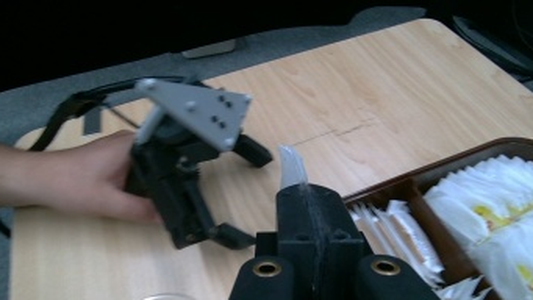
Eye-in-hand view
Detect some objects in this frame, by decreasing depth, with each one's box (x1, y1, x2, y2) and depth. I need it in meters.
1. white packet: [424, 191, 491, 248]; 0.284 m
2. white packet: [386, 200, 444, 273]; 0.255 m

